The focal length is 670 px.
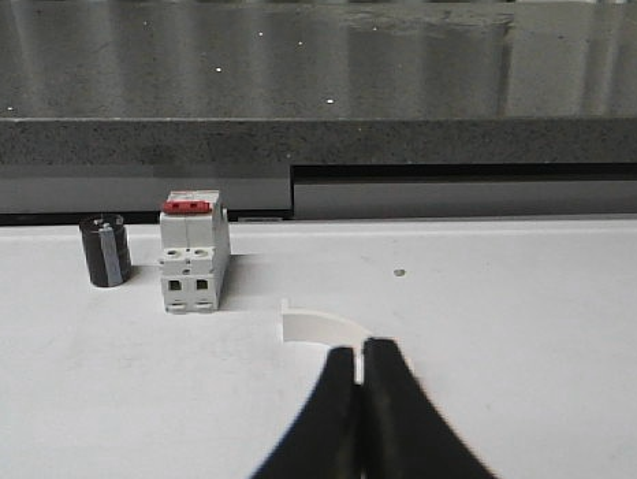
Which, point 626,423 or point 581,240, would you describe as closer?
point 626,423

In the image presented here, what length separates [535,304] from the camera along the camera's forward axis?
46.2 cm

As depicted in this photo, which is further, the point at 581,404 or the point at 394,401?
the point at 581,404

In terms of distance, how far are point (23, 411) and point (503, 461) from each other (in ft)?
0.85

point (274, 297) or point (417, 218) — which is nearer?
point (274, 297)

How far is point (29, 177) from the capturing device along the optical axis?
1.882 ft

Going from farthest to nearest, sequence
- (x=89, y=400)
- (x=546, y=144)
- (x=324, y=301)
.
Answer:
(x=546, y=144)
(x=324, y=301)
(x=89, y=400)

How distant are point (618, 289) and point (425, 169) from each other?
183 millimetres

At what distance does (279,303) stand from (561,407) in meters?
0.20

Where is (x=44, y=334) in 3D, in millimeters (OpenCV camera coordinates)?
(-176, 61, 451)

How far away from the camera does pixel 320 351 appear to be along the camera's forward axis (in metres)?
0.43

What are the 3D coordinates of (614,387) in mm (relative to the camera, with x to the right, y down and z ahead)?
(171, 86, 386)

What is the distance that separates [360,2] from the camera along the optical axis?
1.05 metres

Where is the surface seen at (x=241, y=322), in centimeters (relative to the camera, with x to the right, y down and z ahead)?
(-5.1, 5.5, 45.6)

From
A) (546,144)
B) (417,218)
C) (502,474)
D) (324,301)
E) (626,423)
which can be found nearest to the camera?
(502,474)

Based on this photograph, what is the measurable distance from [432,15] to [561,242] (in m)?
0.50

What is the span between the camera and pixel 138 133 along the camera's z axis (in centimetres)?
53.7

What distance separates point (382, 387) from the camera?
0.10m

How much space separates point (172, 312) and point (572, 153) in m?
0.33

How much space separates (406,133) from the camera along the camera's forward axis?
0.53 m

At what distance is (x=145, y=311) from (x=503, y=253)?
271 millimetres

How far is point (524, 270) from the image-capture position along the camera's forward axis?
0.50m

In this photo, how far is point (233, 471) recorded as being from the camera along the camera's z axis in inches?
13.55
